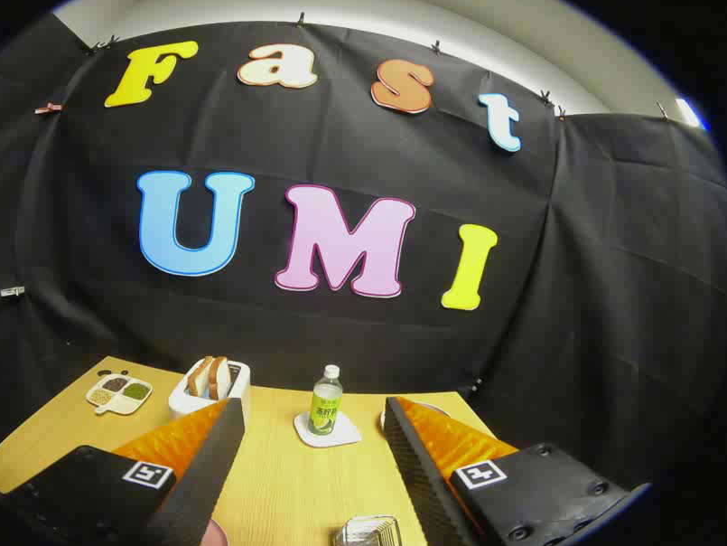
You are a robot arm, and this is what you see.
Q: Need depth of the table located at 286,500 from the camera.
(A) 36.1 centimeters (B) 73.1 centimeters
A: (A)
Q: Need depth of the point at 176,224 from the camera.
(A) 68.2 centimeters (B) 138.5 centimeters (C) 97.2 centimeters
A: (A)
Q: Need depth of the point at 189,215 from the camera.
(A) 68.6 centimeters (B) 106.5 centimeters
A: (A)
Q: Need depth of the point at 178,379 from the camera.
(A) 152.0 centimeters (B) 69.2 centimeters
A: (B)
